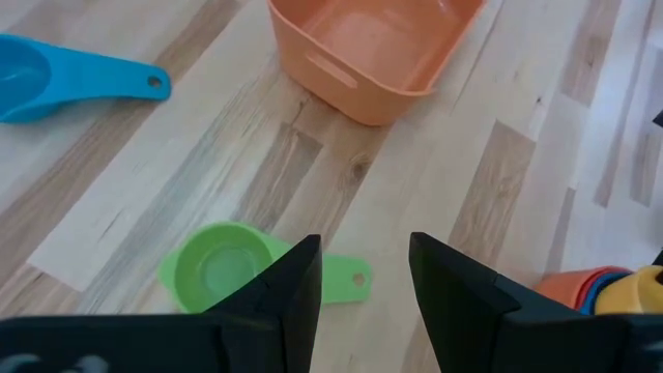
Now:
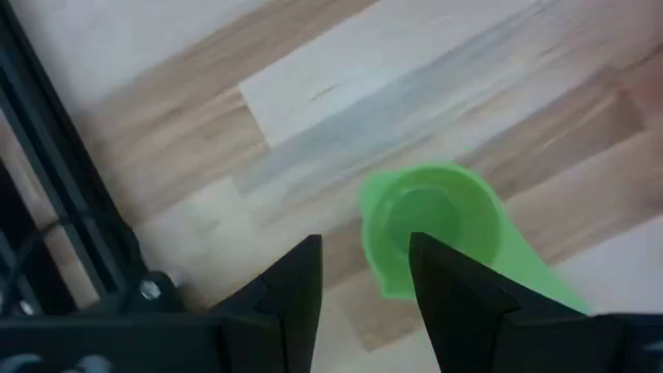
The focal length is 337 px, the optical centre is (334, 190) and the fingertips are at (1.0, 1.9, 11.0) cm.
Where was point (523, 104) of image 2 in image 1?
[252, 162]
